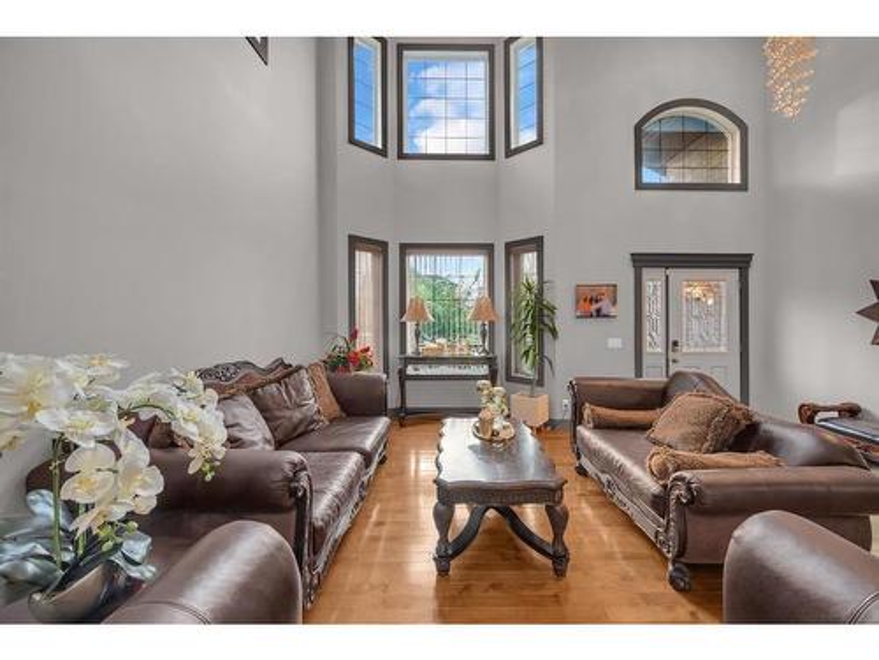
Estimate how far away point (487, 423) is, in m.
3.150
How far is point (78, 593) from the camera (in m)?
0.882
